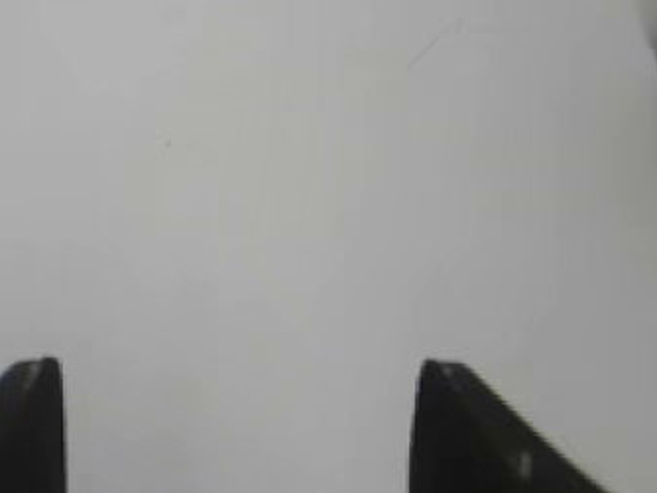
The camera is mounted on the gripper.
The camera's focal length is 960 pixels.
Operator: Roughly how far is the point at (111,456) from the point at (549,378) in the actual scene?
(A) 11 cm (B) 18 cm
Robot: B
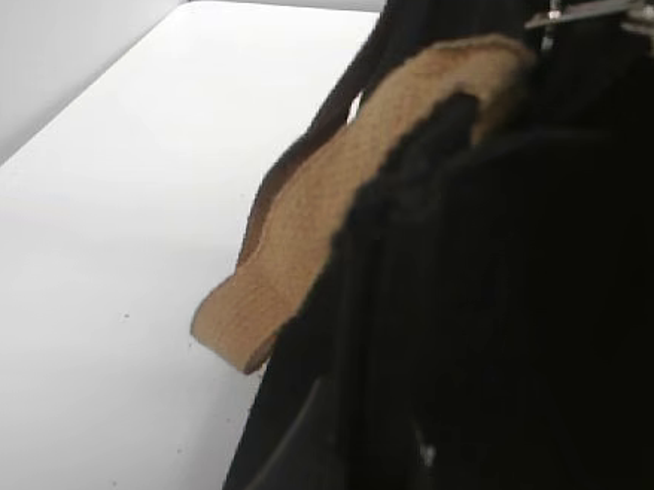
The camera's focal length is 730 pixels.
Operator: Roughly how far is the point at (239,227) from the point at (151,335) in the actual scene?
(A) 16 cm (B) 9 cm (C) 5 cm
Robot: B
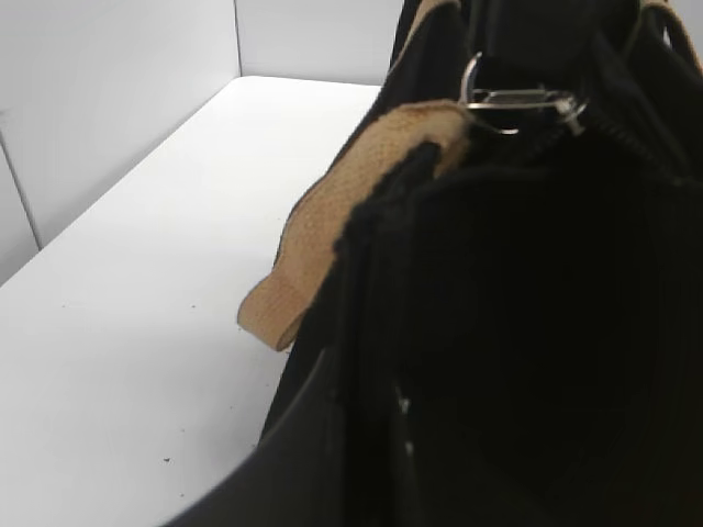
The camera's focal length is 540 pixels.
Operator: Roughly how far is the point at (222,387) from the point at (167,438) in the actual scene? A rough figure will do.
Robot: 4 cm.
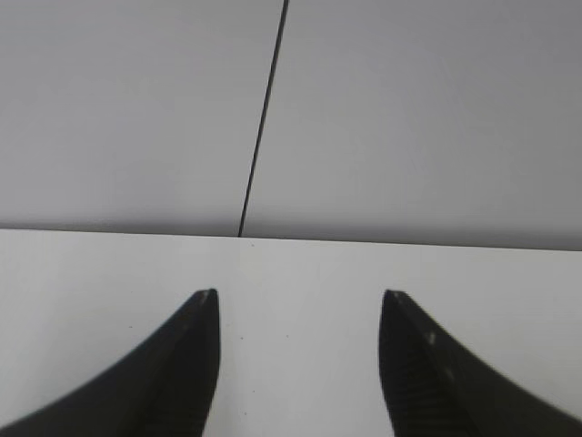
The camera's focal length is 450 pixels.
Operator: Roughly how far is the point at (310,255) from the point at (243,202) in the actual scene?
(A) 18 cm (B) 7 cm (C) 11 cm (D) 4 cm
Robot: B
